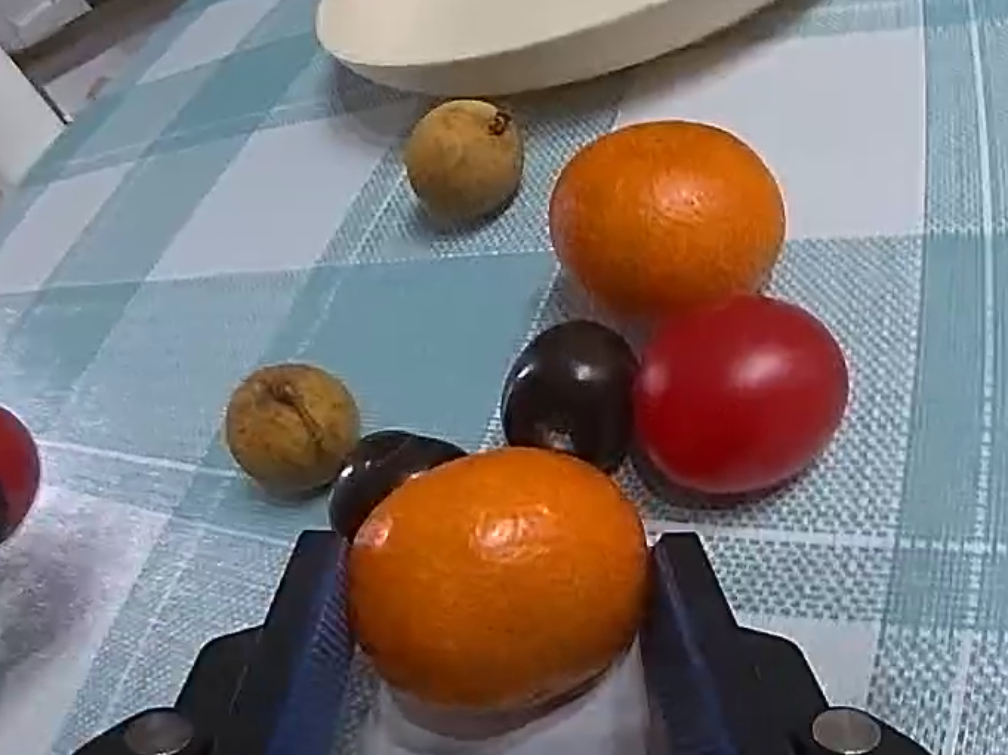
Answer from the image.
1. is the red tomato near column 746, row 381 too wide for a gripper opening of 7cm? Answer in JSON.
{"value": false}
2. How must the small brown fruit near column 293, row 422 translate in the camera frame (left/right, up/down, forward/back) to arrive where the red tomato near column 746, row 381 is? Report lengths in cm. Use signs: + is left and down and forward. Answer in JSON.
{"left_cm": -7.0, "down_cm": -0.9, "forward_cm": -4.3}
